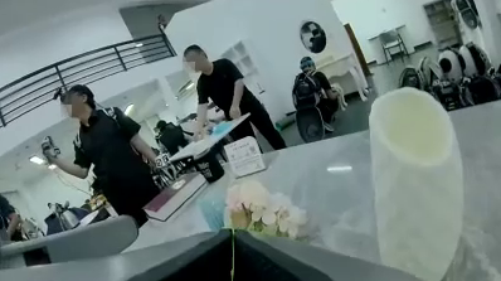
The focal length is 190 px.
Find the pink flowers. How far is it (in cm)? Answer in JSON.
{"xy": [262, 212], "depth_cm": 24.9}
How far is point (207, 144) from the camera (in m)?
1.536
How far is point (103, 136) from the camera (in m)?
1.055
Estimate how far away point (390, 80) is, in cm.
275.1
